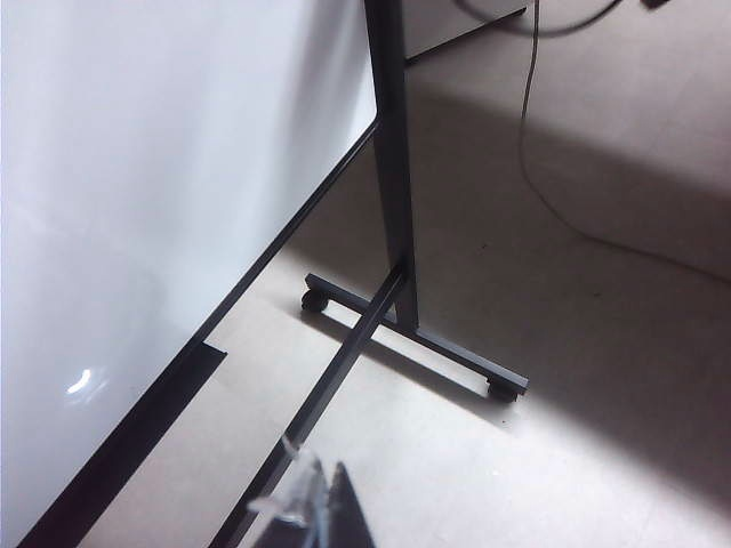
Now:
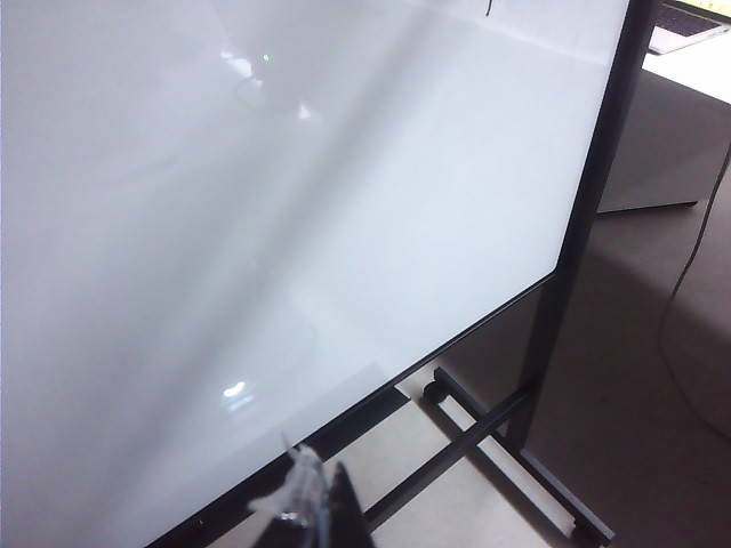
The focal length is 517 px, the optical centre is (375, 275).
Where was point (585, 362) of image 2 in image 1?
[457, 214]
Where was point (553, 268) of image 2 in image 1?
[375, 115]
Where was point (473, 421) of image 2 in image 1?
[358, 316]
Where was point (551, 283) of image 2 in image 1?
[380, 137]
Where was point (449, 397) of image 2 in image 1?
[330, 302]
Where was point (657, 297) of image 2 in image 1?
[508, 122]
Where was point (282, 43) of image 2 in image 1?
out of view
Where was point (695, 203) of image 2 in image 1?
[524, 10]
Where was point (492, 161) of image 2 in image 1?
out of view
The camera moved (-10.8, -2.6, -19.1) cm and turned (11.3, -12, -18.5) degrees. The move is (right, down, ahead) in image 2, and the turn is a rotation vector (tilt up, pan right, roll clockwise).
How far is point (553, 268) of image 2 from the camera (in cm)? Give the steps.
Same point in image 1: (375, 115)
Lens distortion: small
With the camera's turn undone = (375, 115) rotated by (-11.3, 12, 18.5) degrees = (516, 243)
Shift in x = 516 − 553 = -37 px
Pixels from centre = 516 − 375 = 141 px
Depth = (focal length × move right − pixels from centre × move ahead) ÷ shift = (517 × (-10.8) − 141 × (-19.1)) ÷ (-37) = (-5583.6 − (-2693.1)) ÷ (-37) = -2890.5 ÷ (-37) = 78.1 cm
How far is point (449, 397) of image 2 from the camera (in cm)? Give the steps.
Same point in image 1: (330, 302)
Lens distortion: small
With the camera's turn undone = (330, 302) rotated by (-11.3, 12, 18.5) degrees = (414, 407)
Shift in x = 414 − 449 = -35 px
Pixels from centre = 414 − 375 = 39 px
Depth = (focal length × move right − pixels from centre × move ahead) ÷ shift = (517 × (-10.8) − 39 × (-19.1)) ÷ (-35) = (-5583.6 − (-744.9)) ÷ (-35) = -4838.7 ÷ (-35) = 138.2 cm
